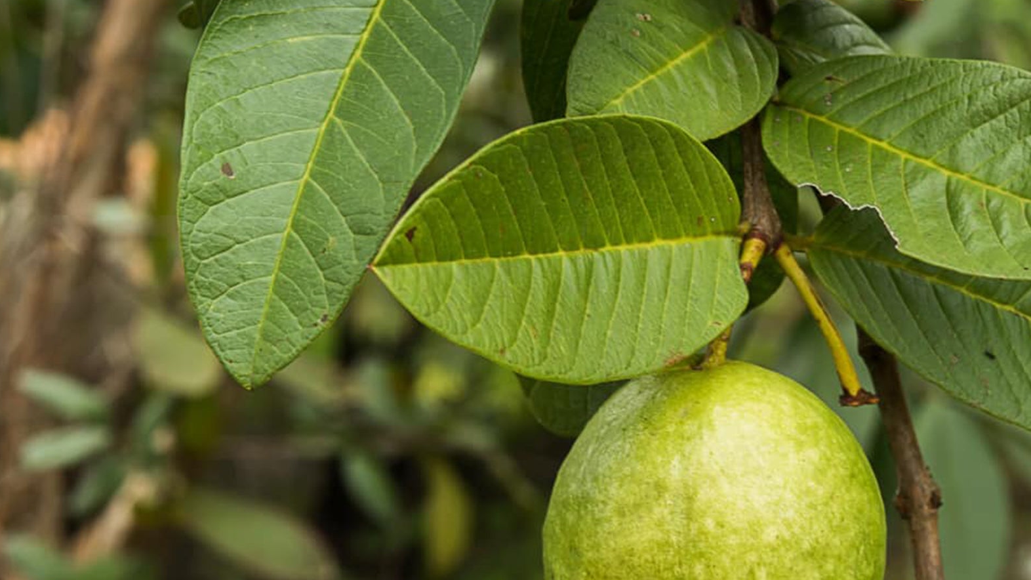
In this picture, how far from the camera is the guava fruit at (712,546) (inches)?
15.7 inches
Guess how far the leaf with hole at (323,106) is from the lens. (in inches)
15.8 inches
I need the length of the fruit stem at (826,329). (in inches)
1.4 inches
